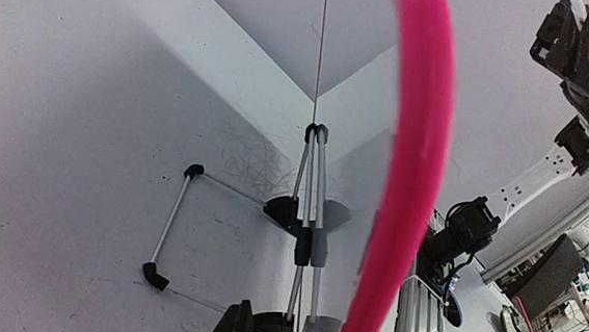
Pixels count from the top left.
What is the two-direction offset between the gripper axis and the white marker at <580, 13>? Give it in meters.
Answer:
The gripper should go 0.188 meters right and 0.086 meters up.
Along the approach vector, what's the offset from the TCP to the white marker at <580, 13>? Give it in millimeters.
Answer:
Roughly 131 millimeters ahead of the tips.
